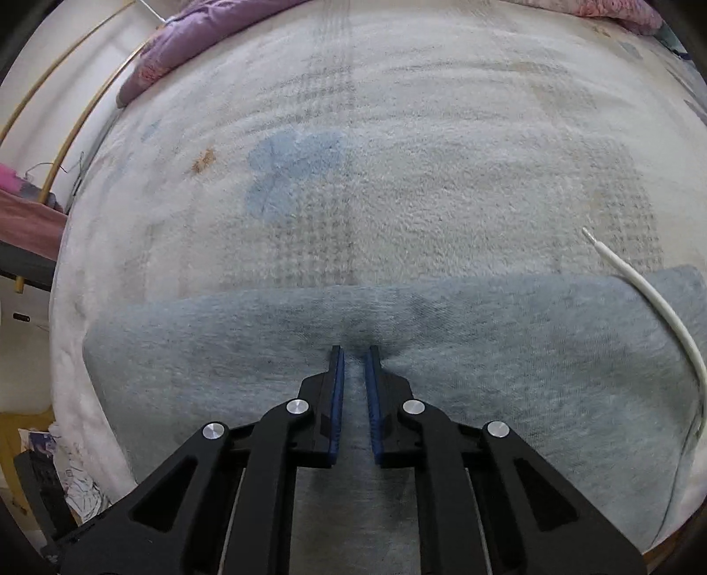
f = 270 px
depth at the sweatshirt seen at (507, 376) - 105 mm.
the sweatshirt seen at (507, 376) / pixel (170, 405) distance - 208 mm.
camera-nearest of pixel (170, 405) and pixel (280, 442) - Pixel (280, 442).
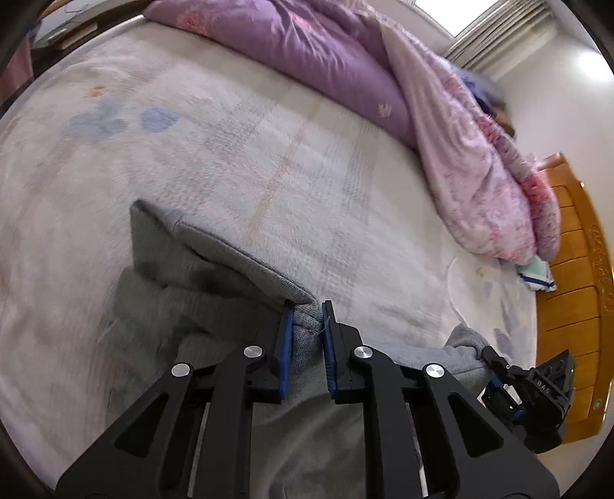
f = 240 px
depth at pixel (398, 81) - 436 mm.
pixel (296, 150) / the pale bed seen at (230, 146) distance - 99 mm.
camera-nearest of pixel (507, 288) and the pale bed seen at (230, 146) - The pale bed seen at (230, 146).
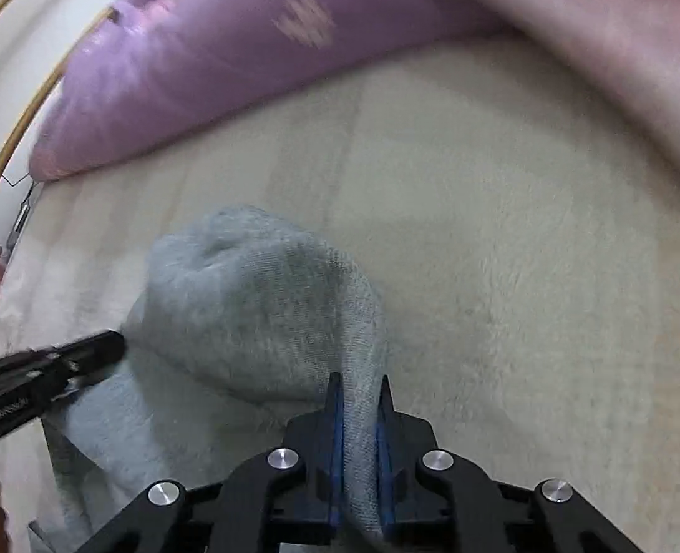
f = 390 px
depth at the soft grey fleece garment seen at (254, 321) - 142 mm.
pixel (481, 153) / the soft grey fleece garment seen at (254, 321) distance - 125 mm.
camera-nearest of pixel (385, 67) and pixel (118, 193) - Pixel (385, 67).
